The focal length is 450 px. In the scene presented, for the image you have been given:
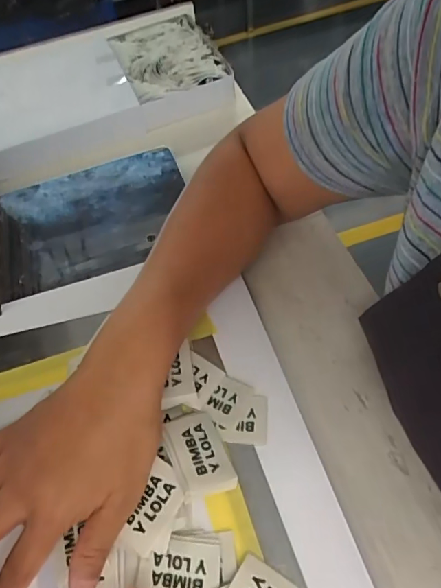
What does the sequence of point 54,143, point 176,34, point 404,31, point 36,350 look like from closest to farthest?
point 404,31
point 36,350
point 54,143
point 176,34

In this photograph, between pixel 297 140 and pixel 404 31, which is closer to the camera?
pixel 404 31

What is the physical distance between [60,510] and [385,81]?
0.300 metres

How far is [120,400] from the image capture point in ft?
0.854

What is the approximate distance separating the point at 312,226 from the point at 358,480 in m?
0.228

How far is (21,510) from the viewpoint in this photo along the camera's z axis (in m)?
0.253

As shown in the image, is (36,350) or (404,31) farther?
(36,350)

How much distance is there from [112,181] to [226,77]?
18.7 centimetres

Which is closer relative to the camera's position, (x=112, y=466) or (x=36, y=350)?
(x=112, y=466)

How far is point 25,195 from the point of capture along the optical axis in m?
0.454

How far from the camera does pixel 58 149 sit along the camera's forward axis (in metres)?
0.494

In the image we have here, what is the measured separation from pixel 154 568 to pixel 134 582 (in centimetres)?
1.4

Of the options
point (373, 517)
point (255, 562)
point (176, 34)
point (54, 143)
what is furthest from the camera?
point (176, 34)

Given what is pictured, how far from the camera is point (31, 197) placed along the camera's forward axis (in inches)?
17.85

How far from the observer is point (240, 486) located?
0.291 metres

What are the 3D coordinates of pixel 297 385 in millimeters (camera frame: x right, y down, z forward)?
(58, 69, 347)

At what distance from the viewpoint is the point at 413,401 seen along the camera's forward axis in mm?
266

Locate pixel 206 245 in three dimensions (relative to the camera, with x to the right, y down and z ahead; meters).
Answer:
(-0.011, -0.035, 0.323)

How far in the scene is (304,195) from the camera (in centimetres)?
36.8

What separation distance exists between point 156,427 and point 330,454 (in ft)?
0.423

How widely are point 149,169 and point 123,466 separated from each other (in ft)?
1.019

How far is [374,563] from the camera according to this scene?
0.285 meters

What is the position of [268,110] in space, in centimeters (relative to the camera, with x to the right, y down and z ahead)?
(3.8, -14.7, 36.1)
